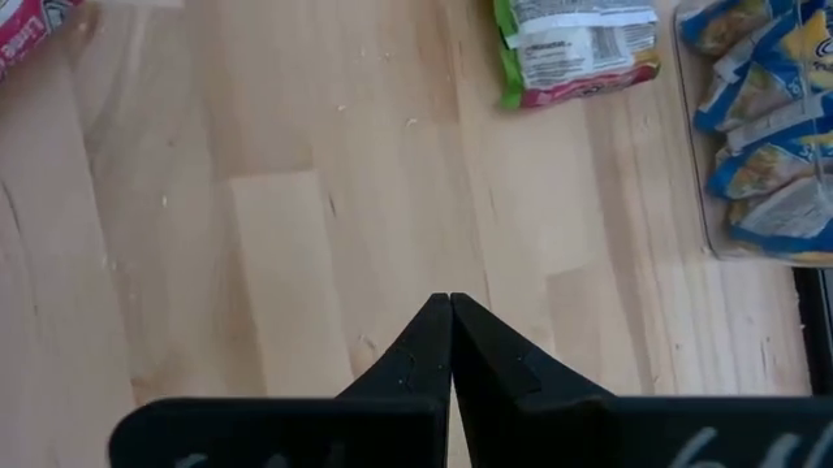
How far left or right should I steer the arm to line up with the packet at column 759, row 83?
Right by 10.6 inches
Based on the hand-eye camera, up or down to aim at the packet at column 759, row 83?
Up
How far is the packet at column 759, row 83 from me, looking through this camera?
Roughly 13.2 inches
